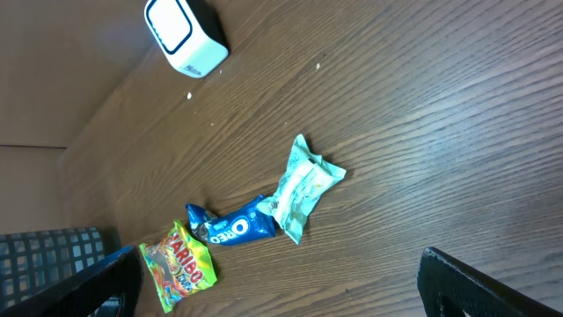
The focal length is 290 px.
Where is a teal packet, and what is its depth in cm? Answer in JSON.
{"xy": [311, 175], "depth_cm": 33.7}
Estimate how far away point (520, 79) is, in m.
0.252
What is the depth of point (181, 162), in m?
0.551
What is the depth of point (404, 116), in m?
0.310
